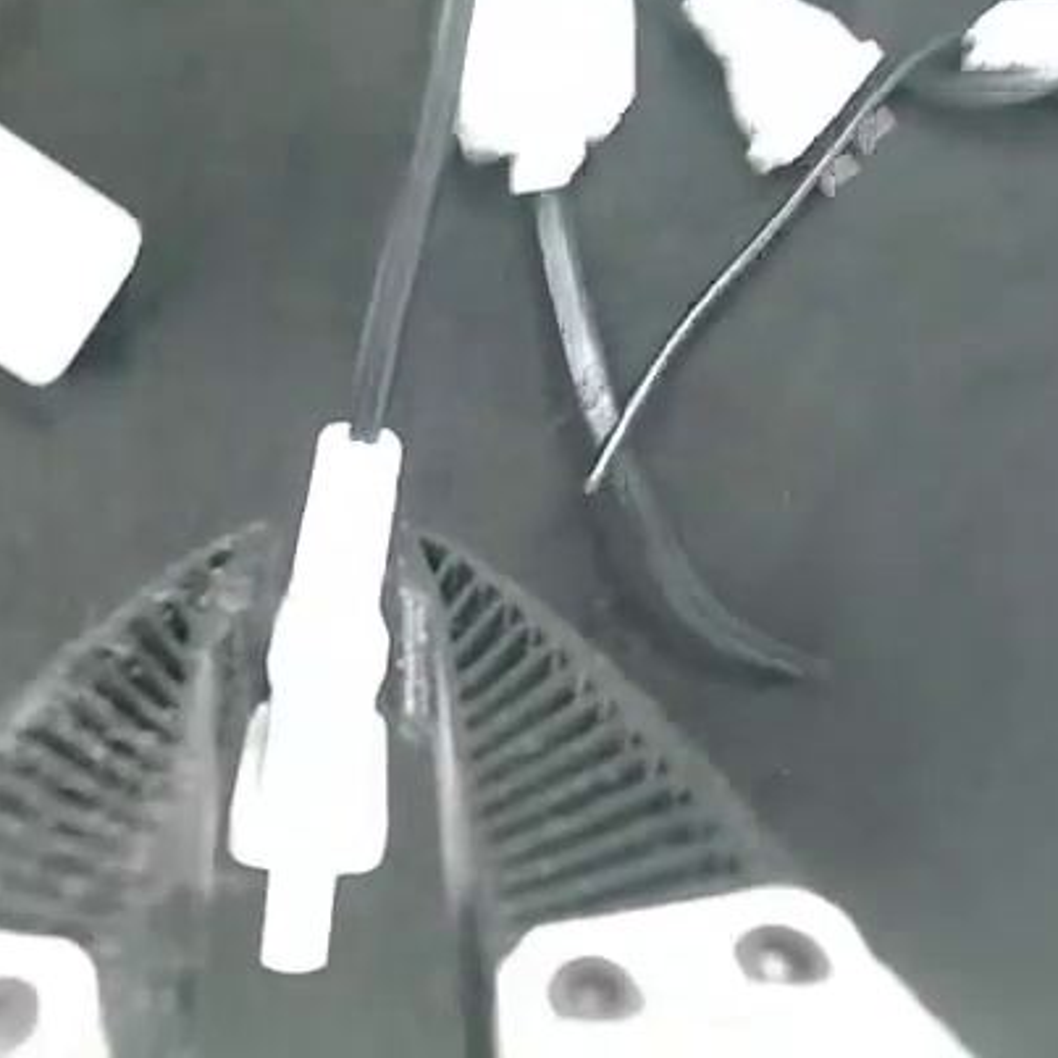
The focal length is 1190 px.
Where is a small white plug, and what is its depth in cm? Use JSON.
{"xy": [796, 61], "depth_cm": 24.5}
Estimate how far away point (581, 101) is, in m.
0.230
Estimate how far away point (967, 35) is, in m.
0.262
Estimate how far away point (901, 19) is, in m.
0.260
